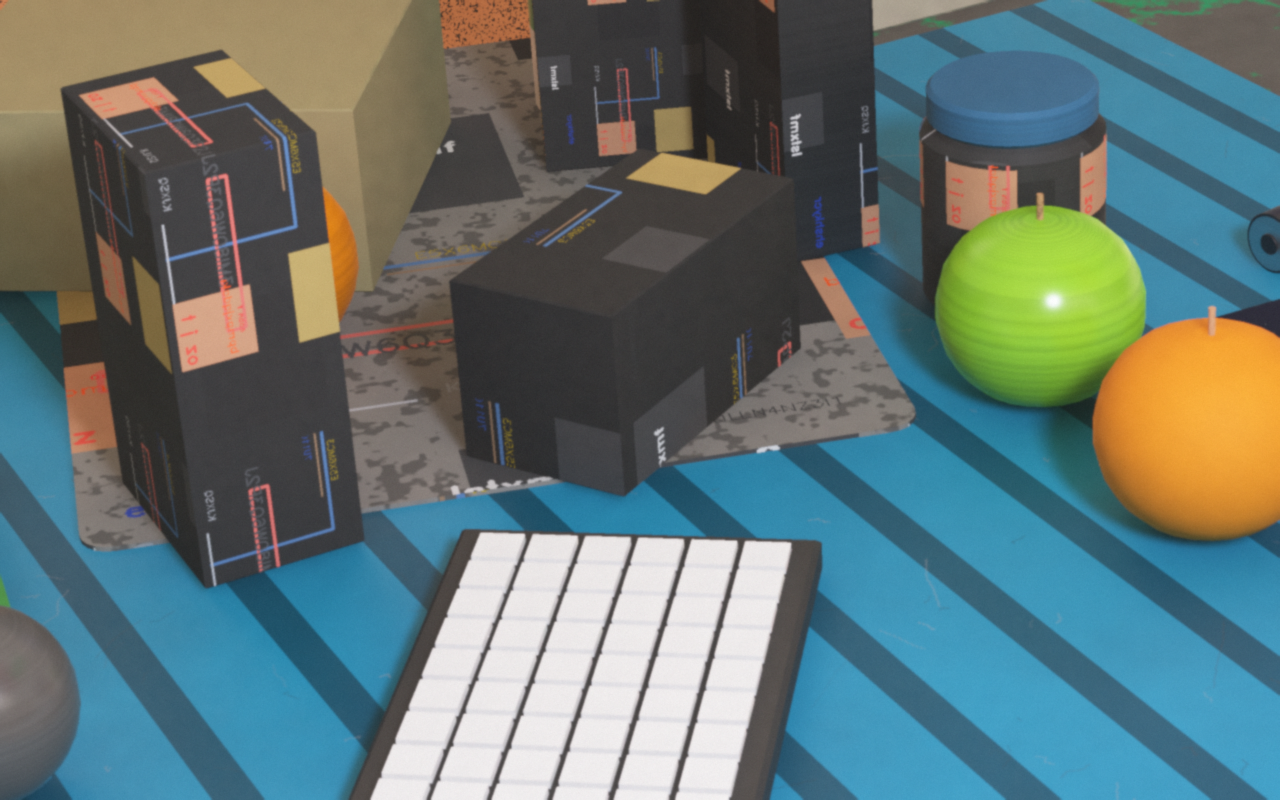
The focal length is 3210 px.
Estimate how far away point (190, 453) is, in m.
1.12
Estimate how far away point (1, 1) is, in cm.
169.3
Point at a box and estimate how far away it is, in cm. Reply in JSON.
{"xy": [627, 319], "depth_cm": 116.1}
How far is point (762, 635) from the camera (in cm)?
106.9
